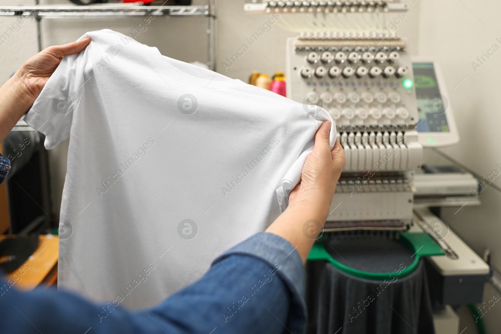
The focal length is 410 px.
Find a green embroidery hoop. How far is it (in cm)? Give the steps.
Pixel: (405, 238)
Edge pixels: (307, 260), (442, 250)
Span in the image = √((442 - 307)² + (260 - 250)²) = 135 px
Actual span ≈ 40.0 cm
Distance = focal length × actual span / span in the image = 410 × 40.0 / 135 = 121.5 cm
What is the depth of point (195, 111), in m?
0.868
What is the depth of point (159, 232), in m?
0.899
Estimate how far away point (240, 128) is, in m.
0.870
